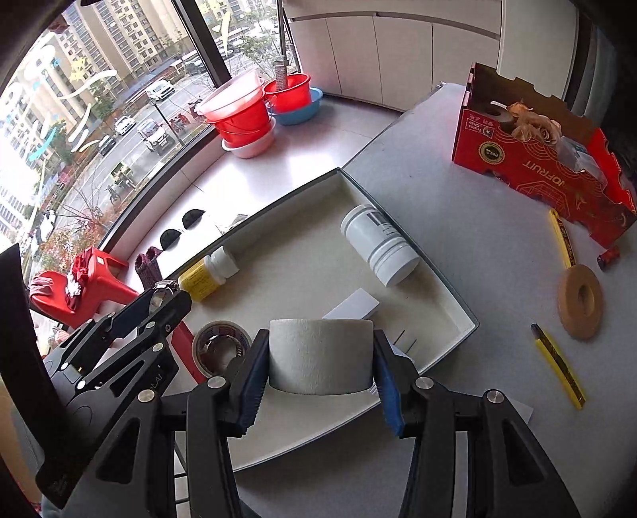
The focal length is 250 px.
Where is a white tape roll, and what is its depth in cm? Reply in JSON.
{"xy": [321, 352], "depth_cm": 8.9}
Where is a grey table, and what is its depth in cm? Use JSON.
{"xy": [478, 247], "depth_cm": 21.8}
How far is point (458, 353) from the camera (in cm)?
18.4
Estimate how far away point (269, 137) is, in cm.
116.2
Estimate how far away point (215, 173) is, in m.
1.238
